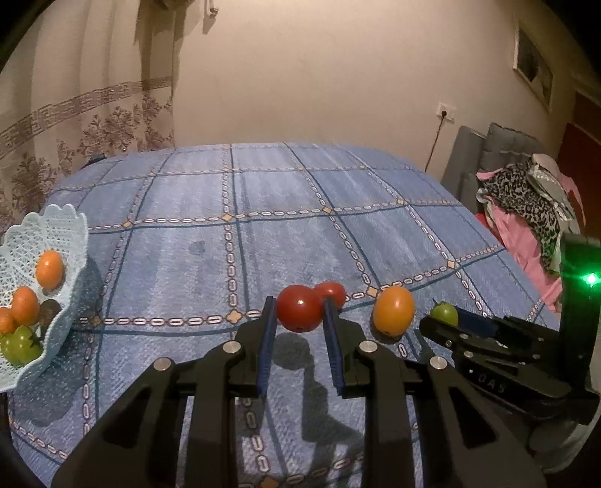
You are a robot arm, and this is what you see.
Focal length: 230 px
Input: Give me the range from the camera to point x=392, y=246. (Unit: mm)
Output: 260
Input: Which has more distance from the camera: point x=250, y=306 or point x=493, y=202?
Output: point x=493, y=202
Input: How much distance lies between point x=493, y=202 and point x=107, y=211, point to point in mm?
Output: 1702
